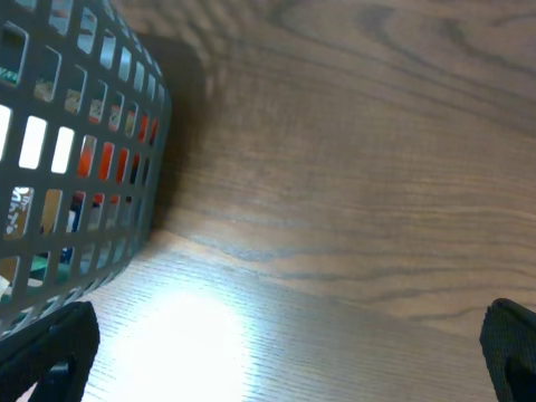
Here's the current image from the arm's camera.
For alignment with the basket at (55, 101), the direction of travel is left.
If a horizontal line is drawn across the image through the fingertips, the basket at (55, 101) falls above it.
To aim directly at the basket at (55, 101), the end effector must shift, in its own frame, up.
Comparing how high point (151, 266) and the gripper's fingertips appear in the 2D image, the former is higher.
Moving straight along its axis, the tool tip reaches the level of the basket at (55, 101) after 12 cm.
